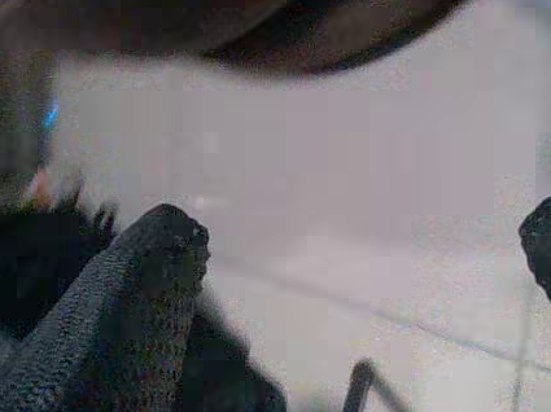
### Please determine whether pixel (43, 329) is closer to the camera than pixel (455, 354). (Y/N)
Y

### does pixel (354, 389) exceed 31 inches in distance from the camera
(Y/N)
N

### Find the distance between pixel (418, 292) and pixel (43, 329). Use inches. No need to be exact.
19 inches

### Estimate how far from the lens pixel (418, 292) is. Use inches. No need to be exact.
21 inches

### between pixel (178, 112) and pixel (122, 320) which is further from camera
pixel (178, 112)

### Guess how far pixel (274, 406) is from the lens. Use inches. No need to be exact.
26 inches

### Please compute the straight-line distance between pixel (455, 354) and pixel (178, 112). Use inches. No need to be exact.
21 inches

